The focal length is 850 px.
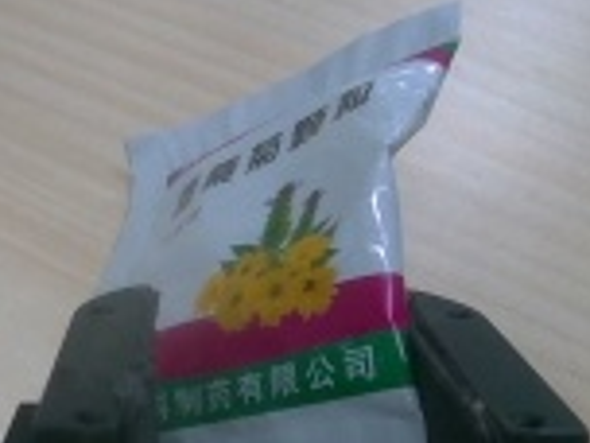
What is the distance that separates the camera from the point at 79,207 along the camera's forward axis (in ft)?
0.54

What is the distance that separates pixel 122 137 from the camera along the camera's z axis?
7.15 inches

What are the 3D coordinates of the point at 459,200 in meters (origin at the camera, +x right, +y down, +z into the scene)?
(0.034, -0.004, 0.187)

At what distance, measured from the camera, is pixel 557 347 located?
6.45 inches

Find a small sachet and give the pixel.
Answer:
(285, 297)

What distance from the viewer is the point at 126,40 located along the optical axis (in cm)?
20.5

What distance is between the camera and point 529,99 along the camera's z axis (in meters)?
0.22

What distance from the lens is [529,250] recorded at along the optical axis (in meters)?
0.18

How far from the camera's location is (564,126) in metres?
0.21

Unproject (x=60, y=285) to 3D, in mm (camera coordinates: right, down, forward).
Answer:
(-43, 12, 151)

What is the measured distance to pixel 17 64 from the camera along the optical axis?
0.19 meters
